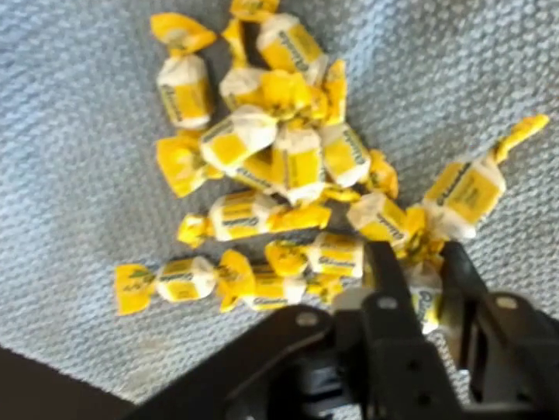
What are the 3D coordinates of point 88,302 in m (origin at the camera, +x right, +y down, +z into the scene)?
(-0.084, 0.041, 0.256)

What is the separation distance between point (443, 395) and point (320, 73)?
0.418 feet

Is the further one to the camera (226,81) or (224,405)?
(226,81)

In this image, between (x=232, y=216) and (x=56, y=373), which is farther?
(x=56, y=373)

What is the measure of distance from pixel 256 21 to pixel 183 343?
0.148 meters

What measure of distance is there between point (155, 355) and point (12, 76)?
134 mm

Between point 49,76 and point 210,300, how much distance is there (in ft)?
0.356

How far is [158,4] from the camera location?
0.635 ft

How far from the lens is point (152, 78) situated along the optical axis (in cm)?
20.7

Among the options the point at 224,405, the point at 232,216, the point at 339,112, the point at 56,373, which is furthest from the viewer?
the point at 56,373

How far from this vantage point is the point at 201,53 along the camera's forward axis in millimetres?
199

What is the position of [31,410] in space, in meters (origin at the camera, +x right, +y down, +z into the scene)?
(-0.127, 0.103, 0.298)

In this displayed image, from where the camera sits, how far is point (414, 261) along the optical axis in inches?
6.91

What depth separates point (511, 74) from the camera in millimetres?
192

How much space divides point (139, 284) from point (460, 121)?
144 mm

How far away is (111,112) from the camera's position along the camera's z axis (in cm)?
21.4

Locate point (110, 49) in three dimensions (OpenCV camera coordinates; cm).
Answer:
(-5.8, -5.5, 20.4)

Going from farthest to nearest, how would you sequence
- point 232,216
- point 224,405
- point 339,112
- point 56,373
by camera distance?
1. point 56,373
2. point 232,216
3. point 339,112
4. point 224,405

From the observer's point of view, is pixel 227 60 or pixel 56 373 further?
pixel 56 373

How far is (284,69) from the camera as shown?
18.8 cm

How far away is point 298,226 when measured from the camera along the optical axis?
20.9 cm

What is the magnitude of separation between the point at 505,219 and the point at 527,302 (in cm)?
9.7

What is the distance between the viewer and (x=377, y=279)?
14.6 cm
